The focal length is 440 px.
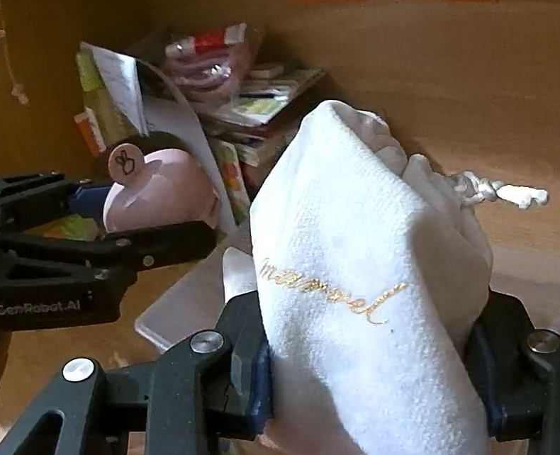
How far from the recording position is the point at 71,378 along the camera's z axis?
77 mm

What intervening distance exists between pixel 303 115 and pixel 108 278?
0.318 meters

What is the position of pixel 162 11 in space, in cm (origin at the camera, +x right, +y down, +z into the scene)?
(-16.8, -27.5, 52.1)

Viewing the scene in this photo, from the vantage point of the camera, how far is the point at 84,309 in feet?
0.479

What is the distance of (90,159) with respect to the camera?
0.536 metres

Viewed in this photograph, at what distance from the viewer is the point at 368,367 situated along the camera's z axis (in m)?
0.081

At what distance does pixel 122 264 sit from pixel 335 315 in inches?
4.36

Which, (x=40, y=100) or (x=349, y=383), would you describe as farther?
(x=40, y=100)

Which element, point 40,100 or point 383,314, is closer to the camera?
point 383,314

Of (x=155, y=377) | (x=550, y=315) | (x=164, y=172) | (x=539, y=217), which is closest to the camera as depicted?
(x=155, y=377)

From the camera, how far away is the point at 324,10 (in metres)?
0.383

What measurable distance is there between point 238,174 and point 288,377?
0.341m

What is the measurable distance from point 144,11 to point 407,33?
38.2 centimetres

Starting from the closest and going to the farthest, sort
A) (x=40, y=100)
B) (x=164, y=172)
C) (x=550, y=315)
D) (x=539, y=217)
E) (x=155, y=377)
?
1. (x=155, y=377)
2. (x=164, y=172)
3. (x=550, y=315)
4. (x=539, y=217)
5. (x=40, y=100)

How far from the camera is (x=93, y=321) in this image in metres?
0.149

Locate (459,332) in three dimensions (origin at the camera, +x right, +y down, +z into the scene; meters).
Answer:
(0.037, 0.023, 0.086)

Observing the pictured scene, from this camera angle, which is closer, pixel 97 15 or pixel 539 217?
pixel 539 217

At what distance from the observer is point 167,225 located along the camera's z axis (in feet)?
0.643

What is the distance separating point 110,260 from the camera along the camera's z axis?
0.169 meters

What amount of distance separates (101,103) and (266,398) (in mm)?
434

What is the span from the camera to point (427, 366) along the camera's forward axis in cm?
7.4

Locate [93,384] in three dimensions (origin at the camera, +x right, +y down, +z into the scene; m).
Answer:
(-0.037, 0.031, 0.076)

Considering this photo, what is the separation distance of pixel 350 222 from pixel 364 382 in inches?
1.32
